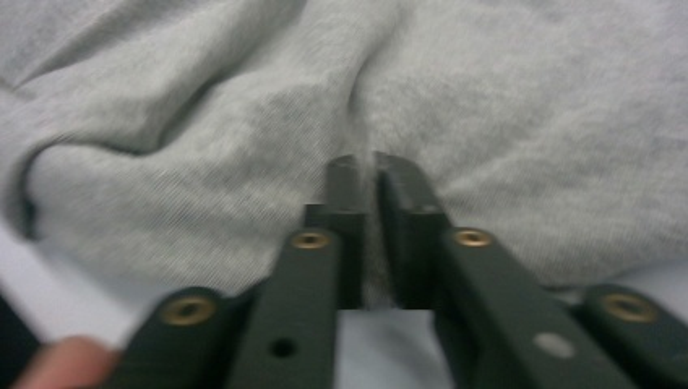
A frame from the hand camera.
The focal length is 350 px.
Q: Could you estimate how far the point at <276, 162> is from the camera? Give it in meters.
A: ~0.110 meters
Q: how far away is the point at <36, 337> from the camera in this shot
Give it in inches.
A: ~4.5 inches
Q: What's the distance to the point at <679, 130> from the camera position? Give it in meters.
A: ~0.106 meters
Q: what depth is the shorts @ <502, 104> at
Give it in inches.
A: ~4.7 inches
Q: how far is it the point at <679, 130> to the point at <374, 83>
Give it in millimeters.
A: ~96 millimeters
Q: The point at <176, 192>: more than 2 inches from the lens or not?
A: yep
